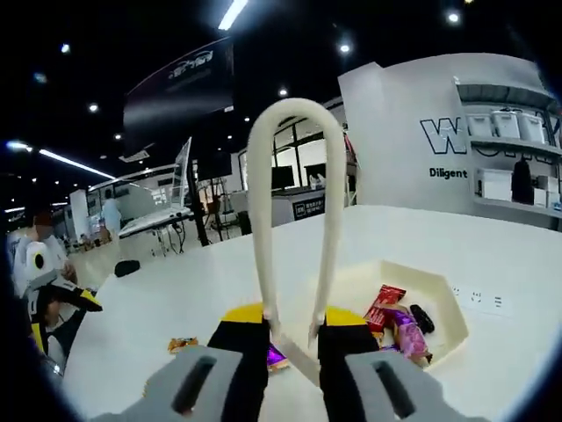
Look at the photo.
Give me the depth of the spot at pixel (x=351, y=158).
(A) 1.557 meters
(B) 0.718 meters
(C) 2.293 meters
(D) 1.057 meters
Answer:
C
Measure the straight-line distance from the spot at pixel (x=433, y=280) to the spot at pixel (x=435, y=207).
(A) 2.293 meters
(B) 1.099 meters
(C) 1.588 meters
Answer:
A
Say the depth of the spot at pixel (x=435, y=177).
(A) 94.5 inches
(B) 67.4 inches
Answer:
B
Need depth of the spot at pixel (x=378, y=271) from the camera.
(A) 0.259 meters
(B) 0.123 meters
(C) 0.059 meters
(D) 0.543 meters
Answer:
A
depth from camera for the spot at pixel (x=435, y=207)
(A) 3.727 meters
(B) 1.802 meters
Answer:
B
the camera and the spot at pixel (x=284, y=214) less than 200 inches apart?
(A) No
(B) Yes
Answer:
B
